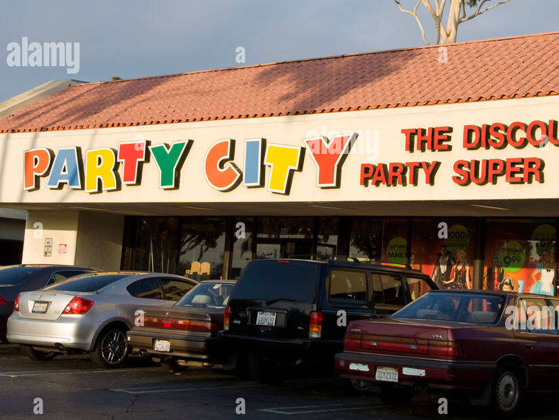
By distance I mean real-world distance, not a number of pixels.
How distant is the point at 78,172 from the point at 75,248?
381 cm

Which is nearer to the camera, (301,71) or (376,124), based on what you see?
(376,124)

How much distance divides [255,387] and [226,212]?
9902 mm

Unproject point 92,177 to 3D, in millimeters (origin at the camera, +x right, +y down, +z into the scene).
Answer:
(-4512, -780, 22152)

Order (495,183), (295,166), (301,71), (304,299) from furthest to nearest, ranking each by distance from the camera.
(301,71) > (295,166) > (495,183) > (304,299)

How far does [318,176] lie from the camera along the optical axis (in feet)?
58.3

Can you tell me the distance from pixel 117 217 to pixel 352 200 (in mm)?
11018

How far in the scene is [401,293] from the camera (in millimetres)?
13876

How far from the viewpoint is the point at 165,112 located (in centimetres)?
2201

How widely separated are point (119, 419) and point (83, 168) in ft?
44.3

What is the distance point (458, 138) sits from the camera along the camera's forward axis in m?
16.0

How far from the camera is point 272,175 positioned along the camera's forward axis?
18605 millimetres

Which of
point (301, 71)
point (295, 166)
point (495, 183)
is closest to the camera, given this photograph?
point (495, 183)

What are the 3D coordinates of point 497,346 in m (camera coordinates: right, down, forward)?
(2.67, 1.67, 10.98)

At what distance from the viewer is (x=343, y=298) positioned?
13.1 metres

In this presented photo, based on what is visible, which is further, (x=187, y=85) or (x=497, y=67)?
(x=187, y=85)

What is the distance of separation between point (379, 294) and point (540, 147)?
12.8 feet

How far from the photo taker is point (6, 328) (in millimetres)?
16083

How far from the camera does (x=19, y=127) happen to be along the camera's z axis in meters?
24.8

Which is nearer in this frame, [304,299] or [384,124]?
[304,299]

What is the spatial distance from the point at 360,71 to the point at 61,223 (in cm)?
1029

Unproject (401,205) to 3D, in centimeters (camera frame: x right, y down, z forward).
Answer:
(243, -9, 1788)

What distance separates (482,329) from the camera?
1095 centimetres
